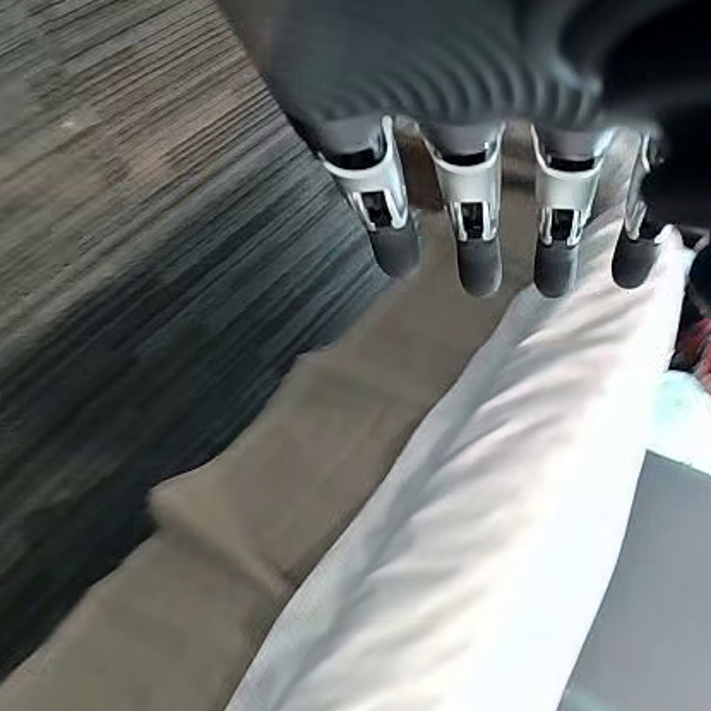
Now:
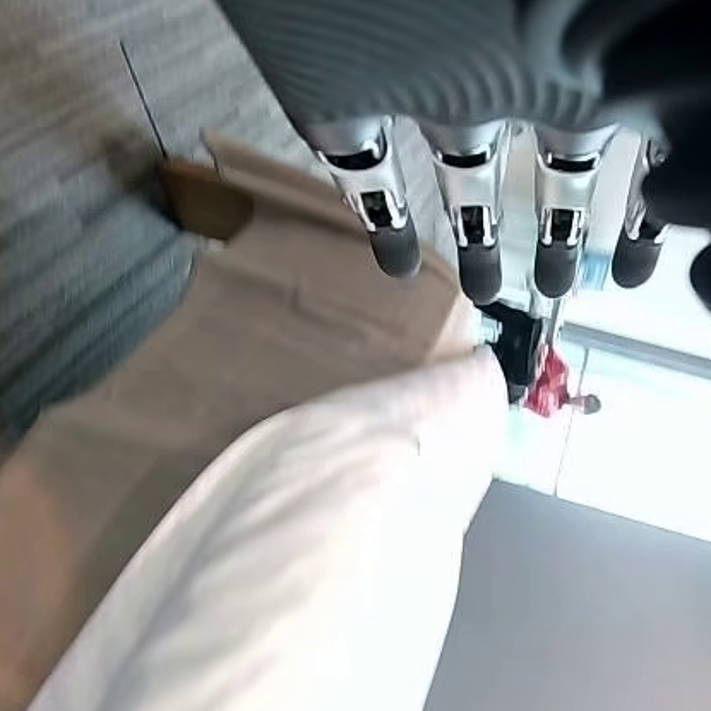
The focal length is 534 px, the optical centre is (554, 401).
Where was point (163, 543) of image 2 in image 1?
[390, 478]
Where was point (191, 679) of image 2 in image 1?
[413, 601]
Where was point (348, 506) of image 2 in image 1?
[541, 461]
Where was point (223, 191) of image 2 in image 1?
hidden
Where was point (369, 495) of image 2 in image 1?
[560, 453]
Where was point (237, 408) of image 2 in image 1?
[445, 359]
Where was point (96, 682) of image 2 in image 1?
[340, 591]
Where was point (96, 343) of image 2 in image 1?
[330, 292]
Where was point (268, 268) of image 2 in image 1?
hidden
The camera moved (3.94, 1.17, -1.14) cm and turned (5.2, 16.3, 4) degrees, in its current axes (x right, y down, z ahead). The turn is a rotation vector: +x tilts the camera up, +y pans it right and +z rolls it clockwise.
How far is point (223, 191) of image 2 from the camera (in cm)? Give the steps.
In image 1: hidden, so can't triangulate
Estimated depth: about 78.2 cm
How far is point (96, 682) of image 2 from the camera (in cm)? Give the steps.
In image 1: (340, 591)
Lens distortion: small
Without the rotation = (340, 591) rotated by (-5.2, -16.3, -4) degrees = (140, 713)
Disparity in x = 140 - 96 = 44 px
Pixels from centre = 140 - 554 = -414 px
Depth = (focal length * move right - pixels from centre * move ahead) / disparity = (534 * 3.94 - (-414) * (-1.14)) / 44 = (2103.96 - 471.96) / 44 = 1632 / 44 = 37.1 cm
